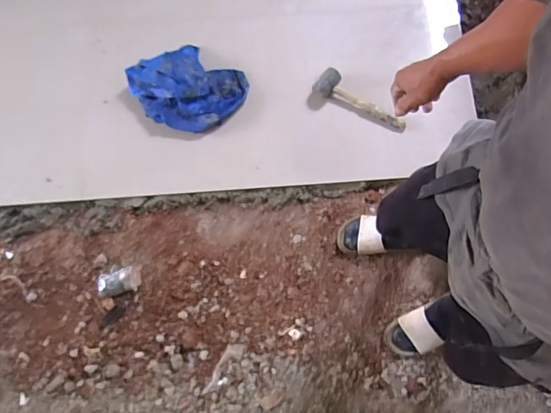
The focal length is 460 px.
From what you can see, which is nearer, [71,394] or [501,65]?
[501,65]

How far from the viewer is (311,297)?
4.250ft

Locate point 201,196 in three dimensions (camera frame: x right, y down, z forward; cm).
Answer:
(-20.9, -3.2, 139.1)

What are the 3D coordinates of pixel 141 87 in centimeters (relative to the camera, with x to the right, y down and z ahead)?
(-38.9, -35.8, 141.3)

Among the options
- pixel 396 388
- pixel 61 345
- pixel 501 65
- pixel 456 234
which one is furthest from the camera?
pixel 61 345

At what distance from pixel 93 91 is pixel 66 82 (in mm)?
76

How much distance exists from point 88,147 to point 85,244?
0.29 m

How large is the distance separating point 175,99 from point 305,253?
0.60 m

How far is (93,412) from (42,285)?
374 mm

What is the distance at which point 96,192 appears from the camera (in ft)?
4.70

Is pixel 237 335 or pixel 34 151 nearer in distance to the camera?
pixel 237 335

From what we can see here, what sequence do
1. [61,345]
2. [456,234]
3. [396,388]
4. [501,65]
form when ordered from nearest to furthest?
1. [501,65]
2. [456,234]
3. [396,388]
4. [61,345]

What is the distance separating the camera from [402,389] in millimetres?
1205

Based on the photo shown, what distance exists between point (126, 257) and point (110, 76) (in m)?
0.56

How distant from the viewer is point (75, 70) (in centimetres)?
145.7

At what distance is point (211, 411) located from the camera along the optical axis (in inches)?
49.64

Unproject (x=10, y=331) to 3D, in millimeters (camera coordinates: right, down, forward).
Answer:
(-702, 333, 1362)

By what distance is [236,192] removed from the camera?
4.538 feet

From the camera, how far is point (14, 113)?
1471mm

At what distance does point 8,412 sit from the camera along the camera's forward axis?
4.268ft

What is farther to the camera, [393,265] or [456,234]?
[393,265]

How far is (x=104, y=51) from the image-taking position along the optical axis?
1464 mm

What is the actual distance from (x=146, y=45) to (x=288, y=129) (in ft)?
1.74
